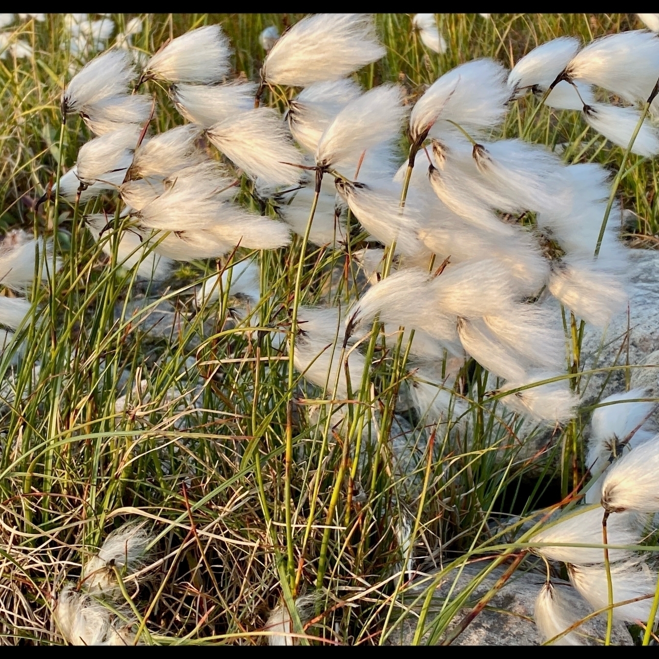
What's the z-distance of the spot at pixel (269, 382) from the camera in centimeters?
~49.6 cm
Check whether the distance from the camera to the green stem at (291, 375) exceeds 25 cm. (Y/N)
Y
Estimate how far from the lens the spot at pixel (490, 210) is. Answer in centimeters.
~41.6 cm
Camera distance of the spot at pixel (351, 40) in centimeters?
~43.2 cm
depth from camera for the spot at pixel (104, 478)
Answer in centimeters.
~48.8 cm
